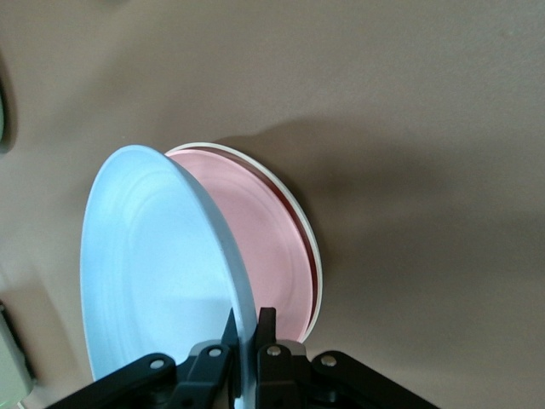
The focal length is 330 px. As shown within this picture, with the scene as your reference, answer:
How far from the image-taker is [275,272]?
0.776 ft

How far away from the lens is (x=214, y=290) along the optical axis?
203mm

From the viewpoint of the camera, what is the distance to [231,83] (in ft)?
0.825

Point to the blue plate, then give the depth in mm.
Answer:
(154, 265), 223 mm

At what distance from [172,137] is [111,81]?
0.092 metres

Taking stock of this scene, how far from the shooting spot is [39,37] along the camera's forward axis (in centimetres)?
36.4

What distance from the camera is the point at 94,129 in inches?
13.90

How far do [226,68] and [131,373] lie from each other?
215 millimetres

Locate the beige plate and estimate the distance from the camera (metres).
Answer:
(315, 256), 0.224 metres

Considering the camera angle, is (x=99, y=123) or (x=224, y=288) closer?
(x=224, y=288)

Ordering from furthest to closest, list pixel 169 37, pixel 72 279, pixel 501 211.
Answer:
pixel 72 279 > pixel 169 37 > pixel 501 211

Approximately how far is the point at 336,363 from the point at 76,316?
1.737 feet

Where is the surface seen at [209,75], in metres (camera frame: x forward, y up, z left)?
(0.260, 0.103, 0.051)

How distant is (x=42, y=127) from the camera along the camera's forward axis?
0.413m

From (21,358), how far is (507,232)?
0.889 metres

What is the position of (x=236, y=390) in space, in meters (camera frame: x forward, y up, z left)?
(0.119, -0.067, 0.014)

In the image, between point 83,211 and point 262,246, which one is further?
point 83,211

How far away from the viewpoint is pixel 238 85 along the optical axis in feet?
0.817

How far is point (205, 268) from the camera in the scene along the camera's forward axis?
205 mm

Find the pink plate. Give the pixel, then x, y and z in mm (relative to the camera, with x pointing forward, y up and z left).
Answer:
(277, 247), at (233, -29, -2)
